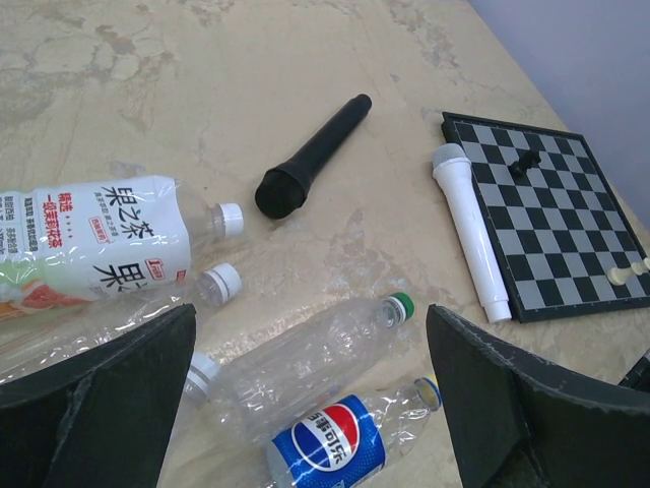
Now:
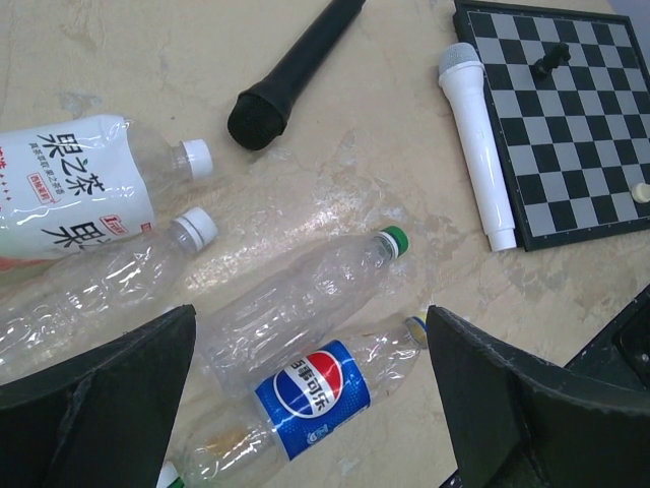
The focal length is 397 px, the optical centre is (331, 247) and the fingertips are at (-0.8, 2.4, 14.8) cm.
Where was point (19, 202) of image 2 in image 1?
[79, 240]
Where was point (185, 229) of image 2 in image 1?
[214, 280]
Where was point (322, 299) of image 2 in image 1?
[339, 351]
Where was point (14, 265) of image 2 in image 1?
[58, 301]
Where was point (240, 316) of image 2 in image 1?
[262, 361]
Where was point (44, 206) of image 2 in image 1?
[100, 245]
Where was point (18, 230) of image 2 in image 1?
[73, 265]
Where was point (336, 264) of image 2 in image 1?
[350, 320]
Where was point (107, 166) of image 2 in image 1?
[157, 215]
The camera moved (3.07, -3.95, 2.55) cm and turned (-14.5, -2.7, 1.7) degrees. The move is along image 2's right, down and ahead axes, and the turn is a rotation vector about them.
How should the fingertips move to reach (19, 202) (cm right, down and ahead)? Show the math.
Match in image 1: (79, 240)
Lens distortion: small
Without the rotation = (79, 240) rotated by (14.5, 2.7, -1.7) degrees = (95, 146)
Parallax in x = 95 − 19 = 76 px
Pixels from centre = 95 − 331 = -236 px
Depth = (focal length × move right − pixels from centre × move ahead) ÷ parallax = (397 × 3.07 − (-236) × 2.55) ÷ 76 = (1218.79 − (-601.8)) ÷ 76 = 1820.59 ÷ 76 = 24.0 cm
Right of the camera ≈ -19.1 cm
Down from the camera ≈ -2.7 cm
From the fingertips = (right, down, depth) − fingertips = (-19.1, -2.7, 24.0) − (-0.8, 2.4, 14.8) = (-18.3, -5.1, 9.2) cm
If I closed now, would that point be between the fingertips? no
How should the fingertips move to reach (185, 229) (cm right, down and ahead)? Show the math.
Match in image 1: (214, 280)
Lens distortion: small
Without the rotation = (214, 280) rotated by (14.5, 2.7, -1.7) degrees = (233, 182)
Parallax in x = 233 − 185 = 48 px
Pixels from centre = 233 − 331 = -98 px
Depth = (focal length × move right − pixels from centre × move ahead) ÷ parallax = (397 × 3.07 − (-98) × 2.55) ÷ 48 = (1218.79 − (-249.9)) ÷ 48 = 1468.69 ÷ 48 = 30.6 cm
Right of the camera = (x − centre x) × depth ÷ focal length = (185 − 331) × 30.6 ÷ 397 = -11.3 cm
Down from the camera = (y − centre y) × depth ÷ focal length = (229 − 247) × 30.6 ÷ 397 = -1.4 cm
From the fingertips = (right, down, depth) − fingertips = (-11.3, -1.4, 30.6) − (-0.8, 2.4, 14.8) = (-10.5, -3.8, 15.8) cm
If I closed now, would that point be between the fingertips? no
